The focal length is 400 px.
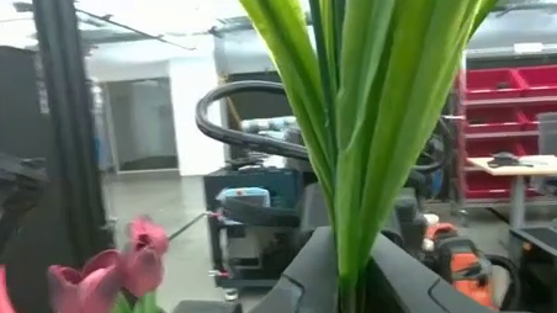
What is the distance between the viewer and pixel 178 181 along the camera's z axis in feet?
18.679

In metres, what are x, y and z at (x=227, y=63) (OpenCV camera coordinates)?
(-0.650, -1.202, 5.308)

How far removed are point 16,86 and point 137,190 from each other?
315.0 centimetres

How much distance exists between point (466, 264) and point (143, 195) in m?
4.446

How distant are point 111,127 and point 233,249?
3498mm

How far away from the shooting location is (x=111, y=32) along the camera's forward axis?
17.223ft

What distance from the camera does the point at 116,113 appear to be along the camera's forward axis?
18.076 feet

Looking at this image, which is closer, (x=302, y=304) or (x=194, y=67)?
(x=302, y=304)

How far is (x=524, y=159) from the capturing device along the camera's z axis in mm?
2959

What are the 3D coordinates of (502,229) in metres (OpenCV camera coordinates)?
(1.988, 0.650, 3.341)

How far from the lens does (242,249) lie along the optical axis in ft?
9.059

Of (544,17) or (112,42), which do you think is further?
(112,42)

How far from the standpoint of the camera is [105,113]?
18.095 feet

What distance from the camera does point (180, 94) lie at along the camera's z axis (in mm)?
5430

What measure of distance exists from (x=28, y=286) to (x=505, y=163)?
3.311 metres

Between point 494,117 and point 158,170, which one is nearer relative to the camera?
point 494,117

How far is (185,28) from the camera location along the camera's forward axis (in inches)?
204.34
